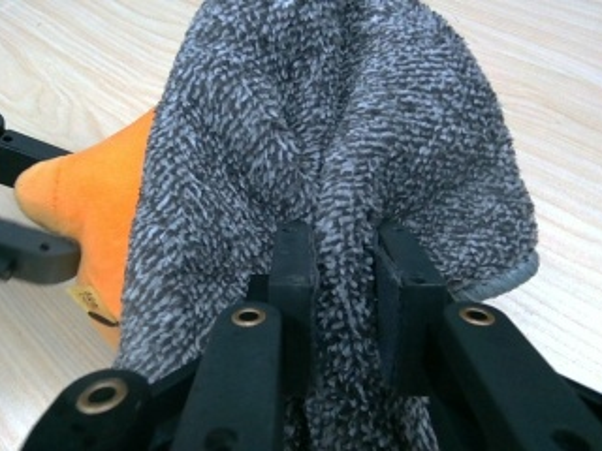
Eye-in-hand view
From the lens, point (x=198, y=217) is about nine centimetres away.
Straight-line distance, the grey cloth at (x=330, y=141) to point (x=93, y=173): nine centimetres.
The camera is separated from the grey cloth at (x=330, y=141) by ten centimetres.
Seen from the camera, point (x=93, y=173) lies further off than point (x=256, y=177) by about four centimetres.
